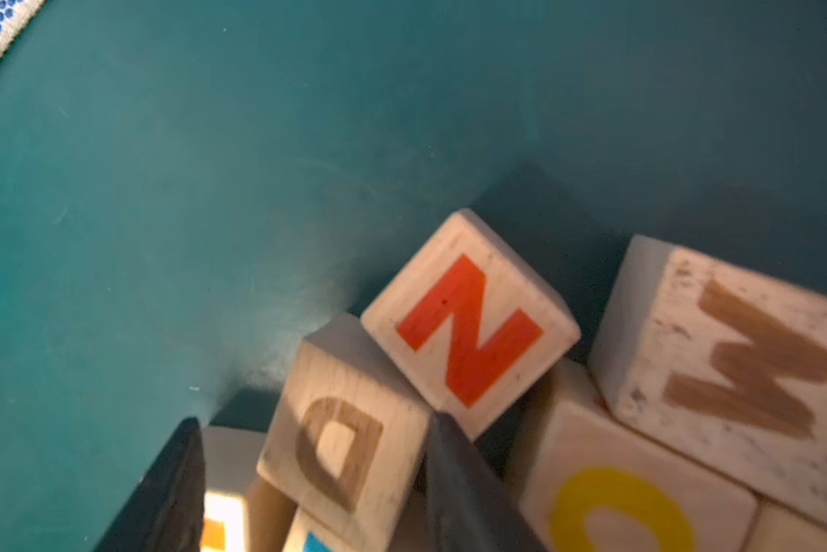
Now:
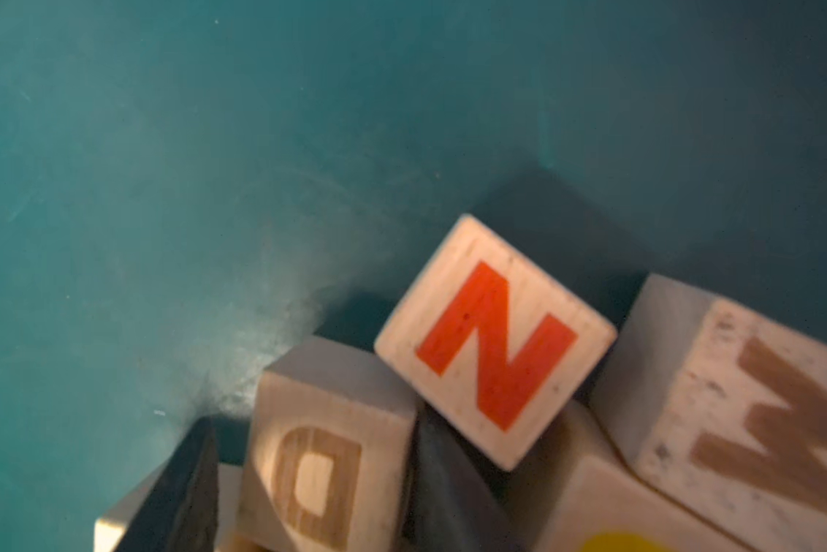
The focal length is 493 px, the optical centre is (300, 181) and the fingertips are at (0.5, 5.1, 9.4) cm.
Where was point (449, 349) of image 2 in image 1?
[426, 329]
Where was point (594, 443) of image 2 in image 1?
[576, 392]
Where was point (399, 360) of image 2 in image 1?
[380, 334]
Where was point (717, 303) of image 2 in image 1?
[675, 253]
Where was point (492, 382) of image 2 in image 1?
[461, 363]
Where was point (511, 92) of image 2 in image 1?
[495, 71]
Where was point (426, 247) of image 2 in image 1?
[423, 229]
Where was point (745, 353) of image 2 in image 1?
[705, 296]
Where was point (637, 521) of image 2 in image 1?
[613, 457]
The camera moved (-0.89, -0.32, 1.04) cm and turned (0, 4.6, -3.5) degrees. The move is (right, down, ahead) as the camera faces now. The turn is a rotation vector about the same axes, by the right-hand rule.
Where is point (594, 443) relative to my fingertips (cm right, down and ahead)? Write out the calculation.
Same point in image 1: (576, 392)
Lens distortion: small
Without the rotation = (576, 392) rotated by (0, -4.6, 3.5) degrees = (514, 398)
Parallax in x = 514 - 594 = -80 px
Pixels from centre = 514 - 300 = 214 px
Depth = (focal length * move right - pixels from centre * move ahead) / parallax = (493 * (-0.89) - 214 * 1.04) / (-80) = (-438.77 - 222.56) / (-80) = -661.33 / (-80) = 8.3 cm
Right of the camera ≈ 4.9 cm
Down from the camera ≈ 4.1 cm
From the fingertips = (right, down, depth) - fingertips = (4.9, 4.1, 8.3) - (0.5, 5.1, 9.4) = (4.4, -1.0, -1.1) cm
Between the fingers? maybe
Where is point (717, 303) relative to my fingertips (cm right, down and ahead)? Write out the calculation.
Same point in image 1: (675, 253)
Lens distortion: small
Without the rotation = (675, 253) rotated by (0, -4.6, 3.5) degrees = (611, 269)
Parallax in x = 611 - 717 = -106 px
Pixels from centre = 611 - 300 = 311 px
Depth = (focal length * move right - pixels from centre * move ahead) / parallax = (493 * (-0.89) - 311 * 1.04) / (-106) = (-438.77 - 323.44) / (-106) = -762.21 / (-106) = 7.2 cm
Right of the camera = (x - centre x) * depth / focal length = (717 - 300) * 7.2 / 493 = 6.1 cm
Down from the camera = (y - centre y) * depth / focal length = (303 - 181) * 7.2 / 493 = 1.8 cm
From the fingertips = (right, down, depth) - fingertips = (6.1, 1.8, 7.2) - (0.5, 5.1, 9.4) = (5.6, -3.3, -2.2) cm
Between the fingers? no
